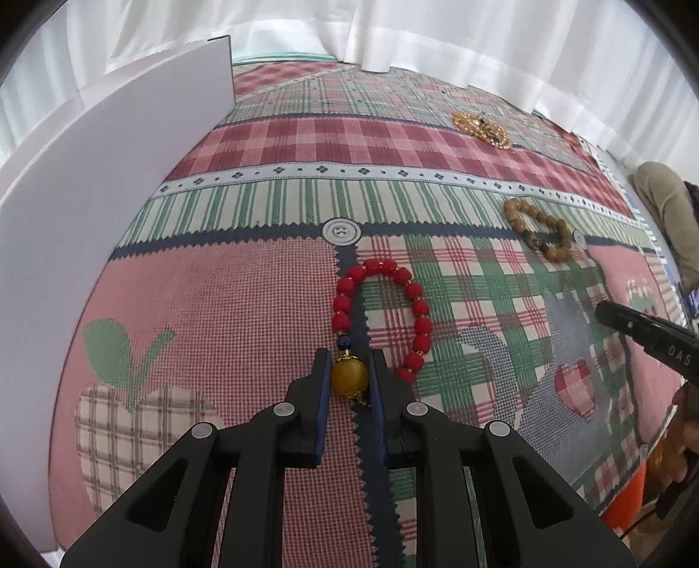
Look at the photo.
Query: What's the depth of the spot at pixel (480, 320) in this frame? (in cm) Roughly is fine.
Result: 14 cm
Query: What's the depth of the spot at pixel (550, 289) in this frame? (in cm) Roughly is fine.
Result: 16 cm
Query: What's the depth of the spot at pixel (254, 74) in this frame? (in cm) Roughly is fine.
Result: 31 cm
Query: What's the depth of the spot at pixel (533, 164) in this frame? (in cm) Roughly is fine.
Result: 25 cm
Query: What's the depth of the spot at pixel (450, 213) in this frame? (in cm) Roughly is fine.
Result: 18 cm
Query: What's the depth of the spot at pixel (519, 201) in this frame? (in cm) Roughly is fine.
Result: 20 cm
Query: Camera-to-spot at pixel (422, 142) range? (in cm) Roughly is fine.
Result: 23 cm
